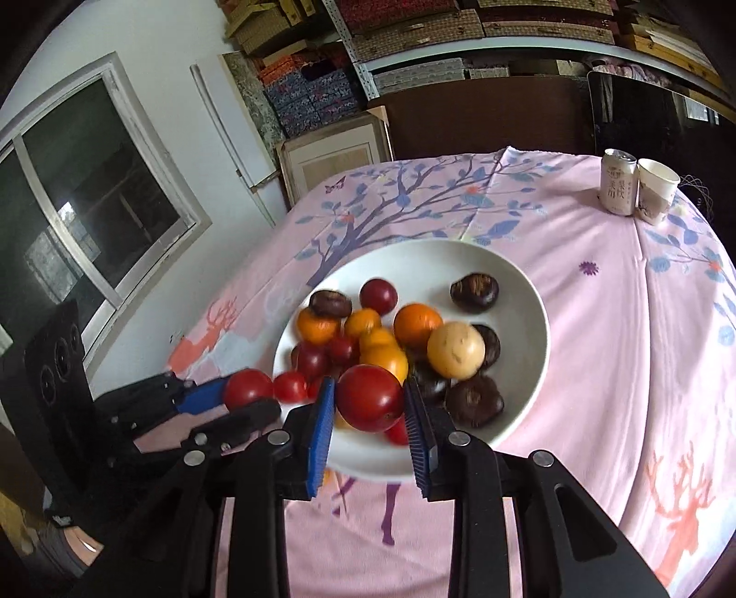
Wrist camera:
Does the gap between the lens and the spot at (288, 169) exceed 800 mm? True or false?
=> true
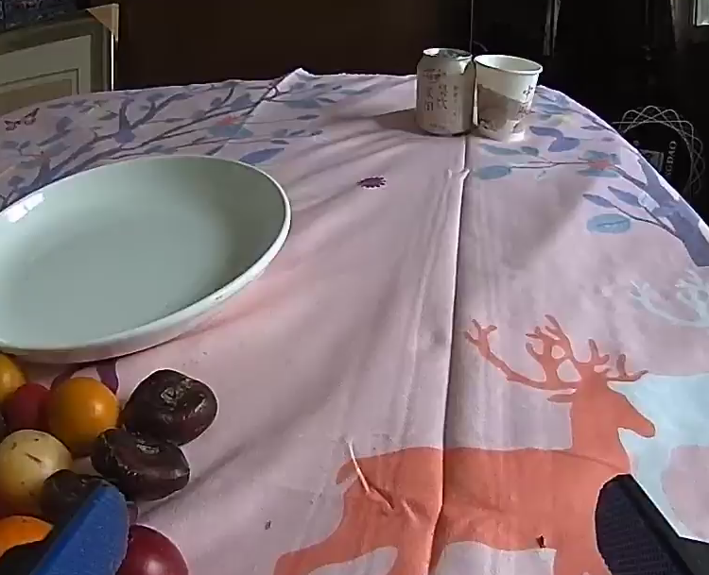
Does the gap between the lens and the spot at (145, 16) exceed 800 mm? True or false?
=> true
